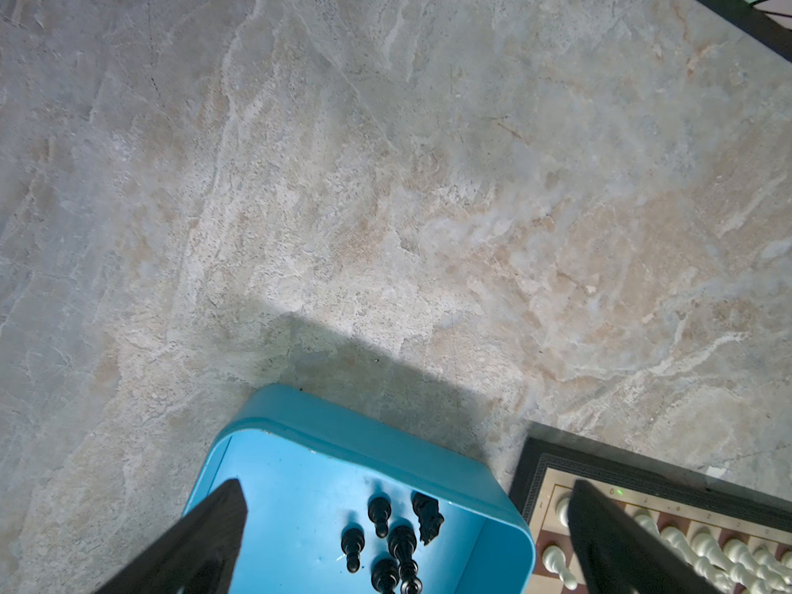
Prompt: If this photo were rotated 90 degrees clockwise, would the black pawn near column 380, row 509 end up below or above the white pawn near column 554, row 559?
Response: above

Prompt: A gripper sweeps horizontally across the image from the left edge to the right edge. Which does it pass first, the white pawn near column 554, row 559 or the black pawn near column 380, row 509?
Response: the black pawn

